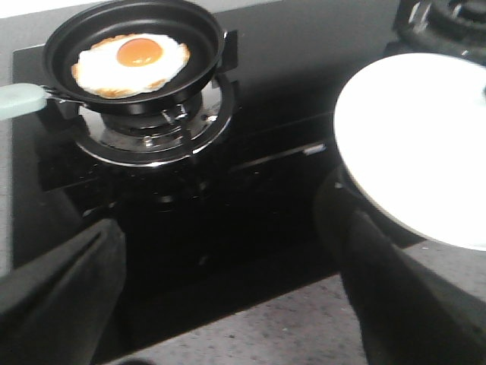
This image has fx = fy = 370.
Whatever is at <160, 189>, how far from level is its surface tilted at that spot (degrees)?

1 degree

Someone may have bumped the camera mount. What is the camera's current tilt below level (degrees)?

54 degrees

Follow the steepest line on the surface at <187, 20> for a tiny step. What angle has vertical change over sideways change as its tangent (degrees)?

61 degrees

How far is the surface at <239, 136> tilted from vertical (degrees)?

90 degrees

